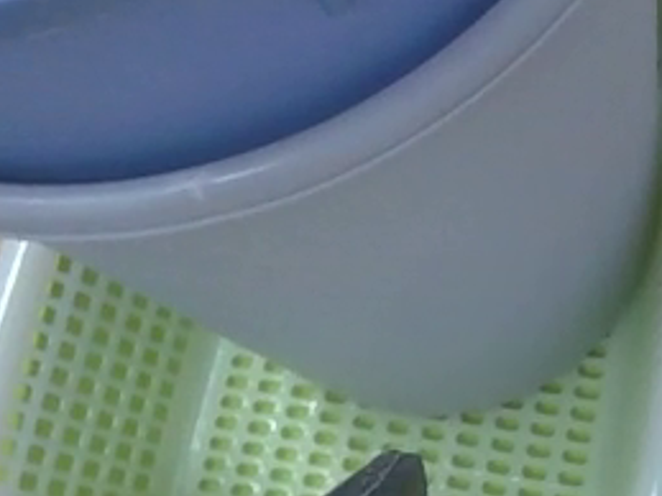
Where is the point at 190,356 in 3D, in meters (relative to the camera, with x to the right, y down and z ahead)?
(-0.059, 0.049, 0.521)

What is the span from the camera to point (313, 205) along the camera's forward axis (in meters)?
0.251

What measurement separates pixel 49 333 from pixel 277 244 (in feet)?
0.718

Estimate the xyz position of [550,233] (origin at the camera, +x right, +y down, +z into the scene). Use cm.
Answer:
(6.6, -0.5, 33.3)

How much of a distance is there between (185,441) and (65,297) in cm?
9.1

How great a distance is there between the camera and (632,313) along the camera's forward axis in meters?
0.470

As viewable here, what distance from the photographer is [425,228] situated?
0.285 m

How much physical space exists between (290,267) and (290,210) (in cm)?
3.9

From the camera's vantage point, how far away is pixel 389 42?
0.215 m

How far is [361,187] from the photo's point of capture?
0.248 meters

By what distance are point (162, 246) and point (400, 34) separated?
8.0cm

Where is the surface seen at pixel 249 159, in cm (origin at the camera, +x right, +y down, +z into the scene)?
(-1.4, -1.7, 22.7)

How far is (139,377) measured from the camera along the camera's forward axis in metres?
0.499

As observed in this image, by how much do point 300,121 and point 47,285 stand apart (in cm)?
26.2

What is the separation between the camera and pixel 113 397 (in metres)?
0.487

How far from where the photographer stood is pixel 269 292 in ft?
0.997

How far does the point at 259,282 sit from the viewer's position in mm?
296
